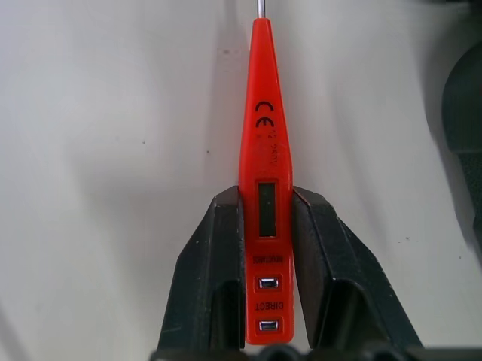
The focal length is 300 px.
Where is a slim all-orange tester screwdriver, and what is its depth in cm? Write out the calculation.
Position in the image: (264, 150)
Edge pixels: (238, 172), (291, 172)
Size in pixels = 291 - 238 = 53 px
True size ≈ 1.6 cm
Depth = focal length × true size / size in pixels = 300 × 1.6 / 53 = 9.1 cm
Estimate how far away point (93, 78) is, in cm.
9.6
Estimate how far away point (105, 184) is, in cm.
9.9
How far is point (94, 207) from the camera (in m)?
0.100
